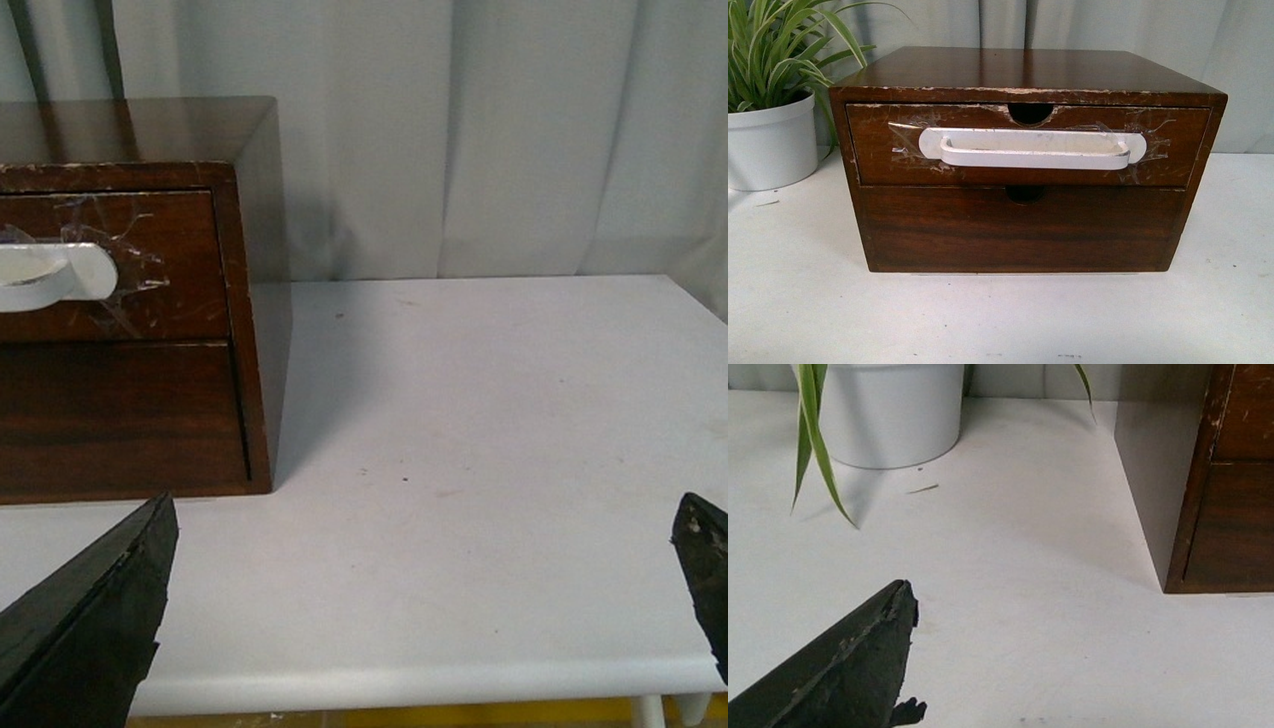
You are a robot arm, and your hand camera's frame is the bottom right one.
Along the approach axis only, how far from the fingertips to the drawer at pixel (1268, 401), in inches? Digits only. 8.1
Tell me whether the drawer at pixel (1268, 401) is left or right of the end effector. right
